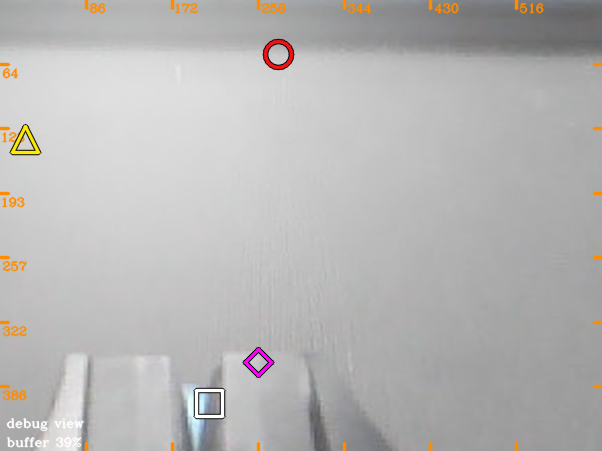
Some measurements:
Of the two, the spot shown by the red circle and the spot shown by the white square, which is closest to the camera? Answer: spot shown by the white square
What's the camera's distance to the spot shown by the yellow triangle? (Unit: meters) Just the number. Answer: 0.697
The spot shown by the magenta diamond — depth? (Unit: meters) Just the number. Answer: 0.116
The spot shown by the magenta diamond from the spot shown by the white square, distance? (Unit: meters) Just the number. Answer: 0.008
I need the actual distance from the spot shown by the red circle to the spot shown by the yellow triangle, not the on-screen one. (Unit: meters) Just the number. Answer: 0.301
